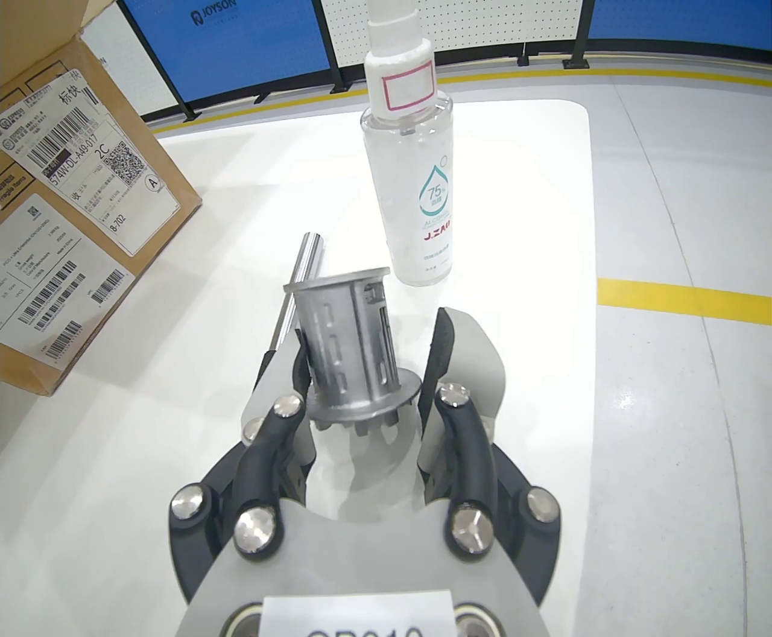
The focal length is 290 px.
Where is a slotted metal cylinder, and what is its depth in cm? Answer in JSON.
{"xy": [350, 344], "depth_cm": 10.3}
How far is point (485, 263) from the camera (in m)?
0.183
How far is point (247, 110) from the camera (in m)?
2.256
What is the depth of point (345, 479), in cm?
13.9
